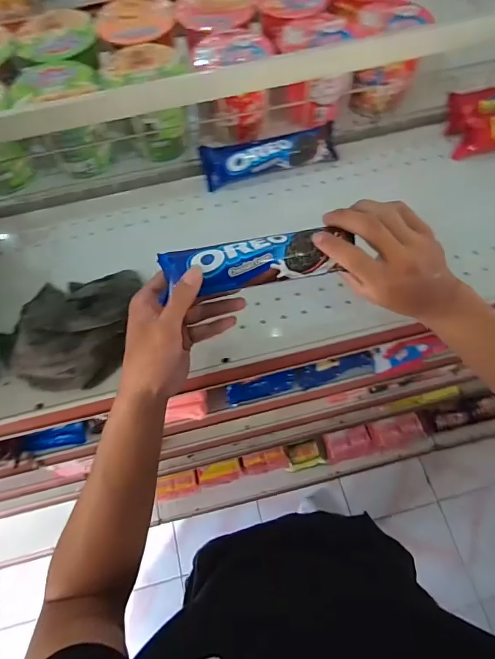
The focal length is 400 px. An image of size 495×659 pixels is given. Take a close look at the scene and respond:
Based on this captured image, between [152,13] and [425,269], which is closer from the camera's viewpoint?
[425,269]

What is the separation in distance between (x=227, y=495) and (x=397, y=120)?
1069mm

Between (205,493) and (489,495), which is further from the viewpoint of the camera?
(489,495)

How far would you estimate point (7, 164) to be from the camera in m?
0.544

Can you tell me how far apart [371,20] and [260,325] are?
43.6 centimetres

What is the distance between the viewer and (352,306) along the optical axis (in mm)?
472

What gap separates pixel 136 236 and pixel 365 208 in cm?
32.5

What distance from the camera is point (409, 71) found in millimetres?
537

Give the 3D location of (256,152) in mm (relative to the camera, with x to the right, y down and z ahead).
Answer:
(13, -240, 540)

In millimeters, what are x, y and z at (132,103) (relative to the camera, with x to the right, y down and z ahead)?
(-147, -292, 515)

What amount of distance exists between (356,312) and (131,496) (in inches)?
12.27

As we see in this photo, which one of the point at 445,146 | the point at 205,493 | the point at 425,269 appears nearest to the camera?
the point at 425,269

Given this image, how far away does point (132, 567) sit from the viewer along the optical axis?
0.406m

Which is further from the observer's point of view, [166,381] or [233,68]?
[233,68]

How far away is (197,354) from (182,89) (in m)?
0.353

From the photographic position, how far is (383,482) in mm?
1382

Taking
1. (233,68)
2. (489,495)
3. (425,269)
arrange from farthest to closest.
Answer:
(489,495) → (233,68) → (425,269)

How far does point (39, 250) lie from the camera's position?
1.784ft

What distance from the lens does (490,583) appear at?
123.4cm

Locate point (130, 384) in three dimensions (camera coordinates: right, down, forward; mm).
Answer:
(-103, 49, 354)

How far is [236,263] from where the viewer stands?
1.142ft

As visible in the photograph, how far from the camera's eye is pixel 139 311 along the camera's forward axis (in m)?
0.362

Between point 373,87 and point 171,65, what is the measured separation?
0.272 meters
